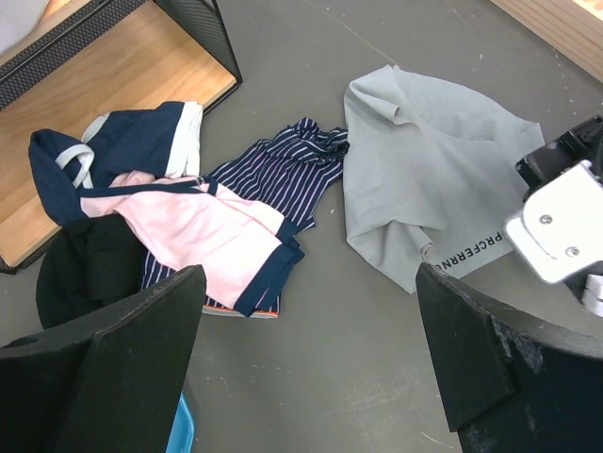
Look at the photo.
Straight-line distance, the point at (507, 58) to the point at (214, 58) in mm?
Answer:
315
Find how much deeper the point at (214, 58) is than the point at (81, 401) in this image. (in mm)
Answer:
321
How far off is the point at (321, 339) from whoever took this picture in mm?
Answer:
324
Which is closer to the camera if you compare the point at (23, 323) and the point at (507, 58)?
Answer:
point at (23, 323)
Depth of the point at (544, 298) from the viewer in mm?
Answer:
324
